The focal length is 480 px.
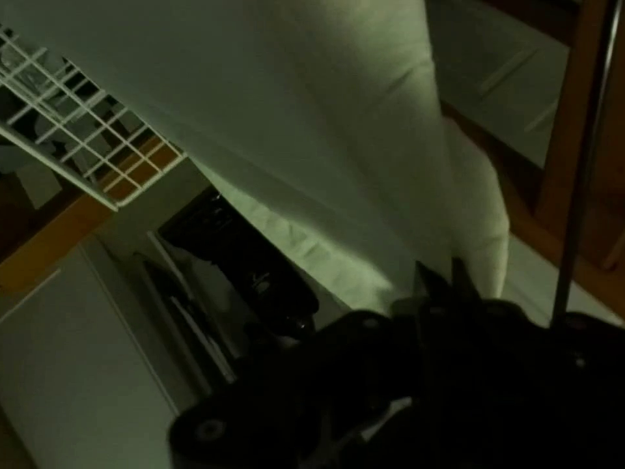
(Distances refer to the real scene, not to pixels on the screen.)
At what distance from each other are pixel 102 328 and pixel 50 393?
0.269 metres

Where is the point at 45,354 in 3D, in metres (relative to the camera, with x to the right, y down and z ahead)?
(-0.902, 0.409, 1.703)

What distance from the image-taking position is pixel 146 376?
157.7cm

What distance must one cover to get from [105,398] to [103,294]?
0.343 meters

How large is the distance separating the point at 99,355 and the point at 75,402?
164mm

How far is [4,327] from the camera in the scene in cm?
177.8

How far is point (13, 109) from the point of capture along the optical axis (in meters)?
0.761

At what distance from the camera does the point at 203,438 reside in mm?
84

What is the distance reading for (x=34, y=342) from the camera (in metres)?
1.727

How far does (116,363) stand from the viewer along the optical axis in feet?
5.304

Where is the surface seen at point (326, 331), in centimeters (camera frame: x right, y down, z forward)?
(0.4, 2.4, 11.6)

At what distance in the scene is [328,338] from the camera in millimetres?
112

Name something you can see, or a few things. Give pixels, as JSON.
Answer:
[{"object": "towel", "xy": [321, 130]}]

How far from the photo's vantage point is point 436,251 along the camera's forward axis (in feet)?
0.546
